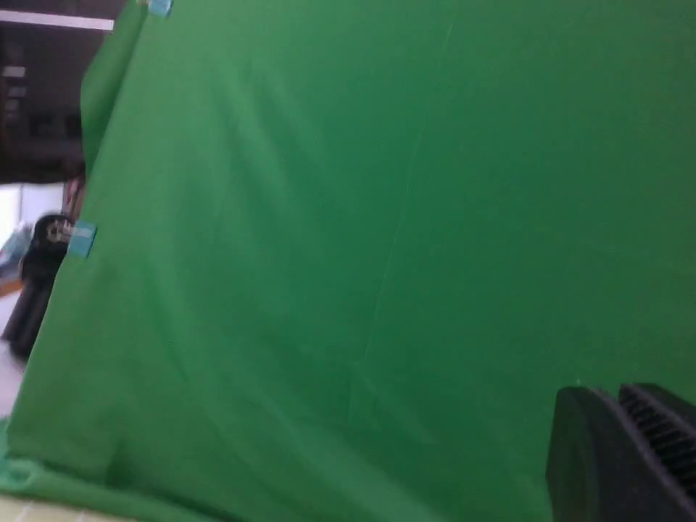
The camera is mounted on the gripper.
Looking at the surface at (586,425) and the surface at (565,349), the camera sits closer to the surface at (586,425).
The surface at (135,497) appears at a camera distance of 26.6 inches.
The distance from the camera to the surface at (408,403) is 27.5 inches.
The distance between the lens and the surface at (271,354) is 27.8 inches.
The estimated depth of the surface at (272,241) from the camera is 27.8 inches.
